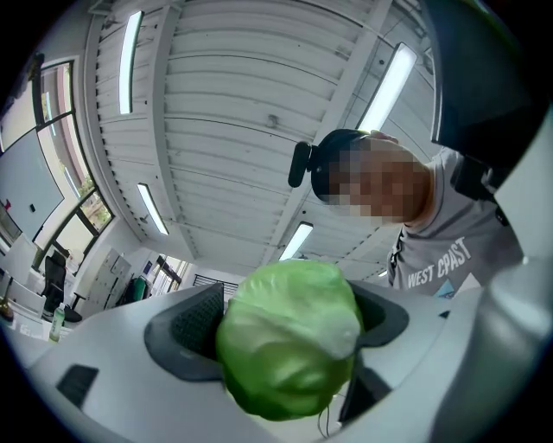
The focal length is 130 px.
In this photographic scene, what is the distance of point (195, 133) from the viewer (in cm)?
123.4

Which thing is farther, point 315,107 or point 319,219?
point 319,219

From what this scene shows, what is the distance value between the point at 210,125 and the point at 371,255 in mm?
4216

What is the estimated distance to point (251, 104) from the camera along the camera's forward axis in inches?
41.27

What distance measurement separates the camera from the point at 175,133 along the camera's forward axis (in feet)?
3.941

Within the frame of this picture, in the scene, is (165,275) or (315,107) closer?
(315,107)

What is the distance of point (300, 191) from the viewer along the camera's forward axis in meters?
1.666

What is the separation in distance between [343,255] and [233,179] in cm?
299.7

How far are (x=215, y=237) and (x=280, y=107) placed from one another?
2.649 metres

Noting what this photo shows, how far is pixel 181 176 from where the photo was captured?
165.4 cm

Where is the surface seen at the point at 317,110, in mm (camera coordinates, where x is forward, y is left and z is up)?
(1064, -390, 1140)

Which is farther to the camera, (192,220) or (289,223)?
(192,220)

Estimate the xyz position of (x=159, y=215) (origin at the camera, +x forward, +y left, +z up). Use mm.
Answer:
(1795, 2070, 124)

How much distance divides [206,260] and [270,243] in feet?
7.200

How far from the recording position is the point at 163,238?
291.6cm

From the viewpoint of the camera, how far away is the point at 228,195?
6.251 feet

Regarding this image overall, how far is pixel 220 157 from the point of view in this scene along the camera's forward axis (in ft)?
4.841

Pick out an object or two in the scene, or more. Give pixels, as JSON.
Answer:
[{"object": "cabbage", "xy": [289, 342]}]
